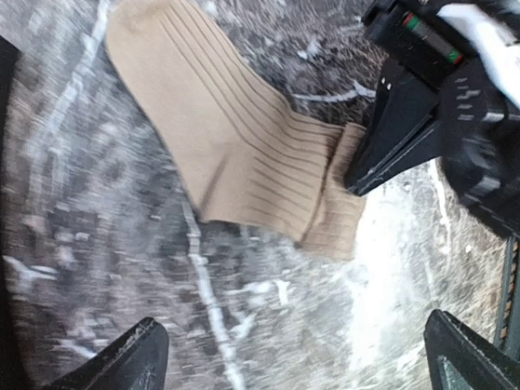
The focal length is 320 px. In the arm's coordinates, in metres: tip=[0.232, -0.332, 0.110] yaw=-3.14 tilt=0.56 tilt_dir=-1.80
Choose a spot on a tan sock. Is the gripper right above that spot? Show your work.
Tan sock: pixel (253, 159)
Where the gripper would land: (274, 275)
Offset right in the picture ≈ -0.012 m
Offset up in the picture ≈ 0.072 m
Picture right, in the arm's axes = (cos(yaw), sin(yaw)) = (cos(-3.14), sin(-3.14)) = (-1.000, -0.002)
Picture up, in the arm's axes = (-sin(yaw), cos(yaw)) = (0.002, -1.000)
Move = offset right × picture right + offset up × picture up = -0.012 × (-1.000, -0.002) + 0.072 × (0.002, -1.000) = (0.012, -0.072) m
Target = tip + move = (0.232, -0.332) + (0.012, -0.072) = (0.244, -0.404) m
Distance to move = √(0.012² + (-0.072)²) = 0.073 m
Lined up (within 0.02 m)? 0.073 ≥ 0.02, so no
